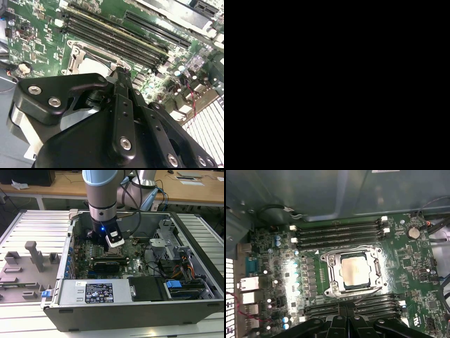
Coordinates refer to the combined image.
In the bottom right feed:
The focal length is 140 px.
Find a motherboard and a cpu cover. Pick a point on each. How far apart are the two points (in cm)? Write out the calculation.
Motherboard: pixel (411, 264), depth ≈ 23.3 cm
Cpu cover: pixel (374, 270), depth ≈ 22.1 cm
Offset across the image ≈ 6.6 cm
Depth offset = 23.3 - 22.1 = 1.2 cm
Total distance = √(offset across the image² + depth offset²) = √(6.6² + 1.2²) = 6.7 cm
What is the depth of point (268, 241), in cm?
22.2
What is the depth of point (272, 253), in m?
0.219
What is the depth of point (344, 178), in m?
0.145
